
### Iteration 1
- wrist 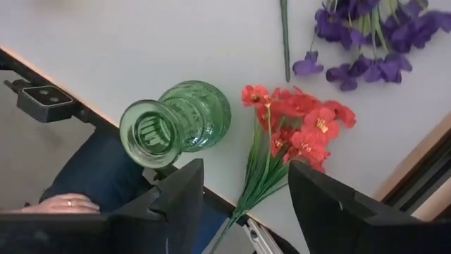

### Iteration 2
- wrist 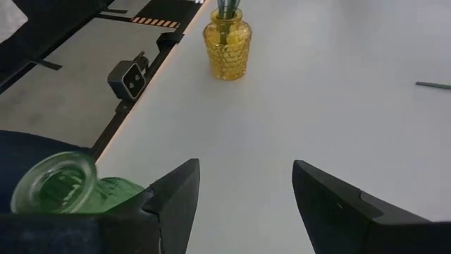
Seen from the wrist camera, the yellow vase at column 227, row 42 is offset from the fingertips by 1.0 centimeters to the left.
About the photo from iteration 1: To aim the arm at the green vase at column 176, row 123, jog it 4.5 centimeters to the left and 0.3 centimeters up.
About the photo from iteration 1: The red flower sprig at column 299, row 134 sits 21.7 centimeters from the camera.
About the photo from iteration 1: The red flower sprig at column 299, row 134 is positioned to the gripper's right.
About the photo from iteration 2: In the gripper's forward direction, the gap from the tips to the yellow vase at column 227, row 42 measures 26.1 centimeters.
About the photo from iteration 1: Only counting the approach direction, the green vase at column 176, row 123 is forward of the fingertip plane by 5.3 centimeters.
